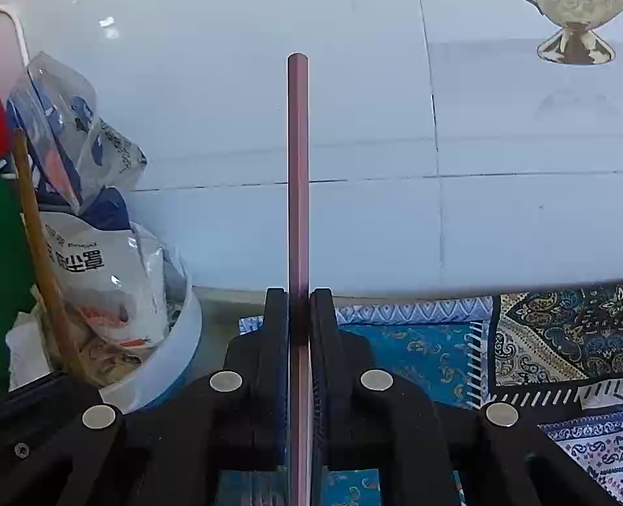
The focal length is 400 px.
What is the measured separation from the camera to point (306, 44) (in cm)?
22.9

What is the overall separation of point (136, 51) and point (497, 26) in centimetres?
25.4

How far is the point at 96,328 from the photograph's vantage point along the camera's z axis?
29.9 cm

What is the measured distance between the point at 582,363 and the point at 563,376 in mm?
25

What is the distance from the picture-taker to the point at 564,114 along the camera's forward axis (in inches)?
8.43

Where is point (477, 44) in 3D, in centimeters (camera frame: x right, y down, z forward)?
(10.1, -12.0, 20.2)

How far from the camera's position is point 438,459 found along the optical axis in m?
0.059

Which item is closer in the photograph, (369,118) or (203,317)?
(369,118)

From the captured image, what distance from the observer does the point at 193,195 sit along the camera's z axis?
34.1 cm

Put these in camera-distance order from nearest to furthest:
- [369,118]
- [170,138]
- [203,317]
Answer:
[369,118]
[170,138]
[203,317]

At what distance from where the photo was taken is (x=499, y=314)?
319mm

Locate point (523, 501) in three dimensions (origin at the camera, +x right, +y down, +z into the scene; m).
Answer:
(0.034, 0.041, 0.050)

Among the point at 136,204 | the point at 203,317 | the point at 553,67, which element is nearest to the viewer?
the point at 553,67

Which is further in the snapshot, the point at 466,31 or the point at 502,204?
the point at 502,204

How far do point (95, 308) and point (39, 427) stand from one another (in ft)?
0.690

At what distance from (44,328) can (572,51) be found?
495 millimetres

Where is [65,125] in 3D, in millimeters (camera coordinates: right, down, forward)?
(-152, -75, 207)

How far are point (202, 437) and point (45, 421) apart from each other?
7.0 centimetres

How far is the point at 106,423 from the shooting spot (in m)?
0.065

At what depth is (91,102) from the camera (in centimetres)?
23.5

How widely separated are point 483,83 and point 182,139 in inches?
9.04

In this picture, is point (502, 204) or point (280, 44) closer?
point (280, 44)

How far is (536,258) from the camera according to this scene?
296 mm
